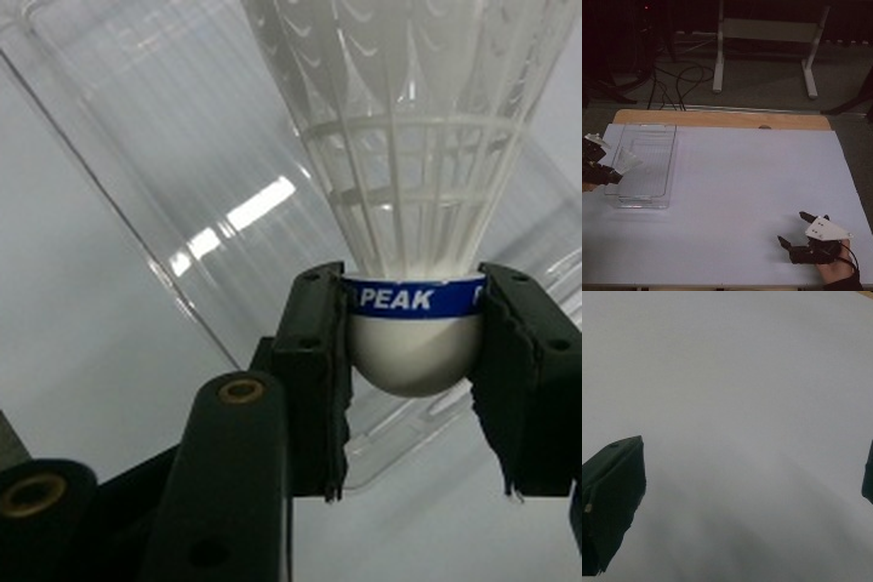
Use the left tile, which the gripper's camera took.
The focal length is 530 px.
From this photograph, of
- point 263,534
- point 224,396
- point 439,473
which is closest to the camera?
point 263,534

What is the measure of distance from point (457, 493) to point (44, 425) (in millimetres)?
174

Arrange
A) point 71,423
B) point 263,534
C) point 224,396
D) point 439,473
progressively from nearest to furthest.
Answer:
point 263,534 → point 224,396 → point 439,473 → point 71,423

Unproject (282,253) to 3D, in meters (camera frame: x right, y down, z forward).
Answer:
(-0.003, -0.016, 0.231)

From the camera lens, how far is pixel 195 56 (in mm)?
249

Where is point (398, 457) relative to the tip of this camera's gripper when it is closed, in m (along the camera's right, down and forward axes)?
(0.020, 0.062, 0.104)

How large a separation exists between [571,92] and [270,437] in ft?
0.78

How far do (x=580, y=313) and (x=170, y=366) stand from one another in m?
0.18

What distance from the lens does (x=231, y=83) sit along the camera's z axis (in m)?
0.24

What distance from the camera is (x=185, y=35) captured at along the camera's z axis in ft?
0.82

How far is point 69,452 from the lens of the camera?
0.756 ft

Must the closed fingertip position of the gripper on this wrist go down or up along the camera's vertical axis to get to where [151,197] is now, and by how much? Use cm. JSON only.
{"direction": "up", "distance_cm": 4.9}

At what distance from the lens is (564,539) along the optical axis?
0.20m

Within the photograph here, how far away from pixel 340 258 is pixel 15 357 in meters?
0.14

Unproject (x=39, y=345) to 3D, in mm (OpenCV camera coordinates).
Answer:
(-105, 23, 238)

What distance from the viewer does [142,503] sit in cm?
6.9

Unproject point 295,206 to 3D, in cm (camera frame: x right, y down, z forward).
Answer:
(0.2, -3.7, 23.4)

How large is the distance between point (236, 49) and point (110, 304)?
128mm

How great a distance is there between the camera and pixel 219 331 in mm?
230

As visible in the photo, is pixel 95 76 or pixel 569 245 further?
pixel 95 76

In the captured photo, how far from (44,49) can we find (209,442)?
0.25 meters

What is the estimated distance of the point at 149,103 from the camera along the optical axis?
247mm

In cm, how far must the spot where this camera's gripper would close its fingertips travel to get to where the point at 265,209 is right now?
13.6

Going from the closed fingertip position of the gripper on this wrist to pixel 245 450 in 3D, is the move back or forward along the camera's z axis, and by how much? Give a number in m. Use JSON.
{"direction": "back", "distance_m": 0.049}

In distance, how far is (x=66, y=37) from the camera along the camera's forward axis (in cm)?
25.6

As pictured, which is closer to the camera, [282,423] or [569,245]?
[282,423]

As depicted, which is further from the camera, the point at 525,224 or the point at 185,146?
the point at 185,146
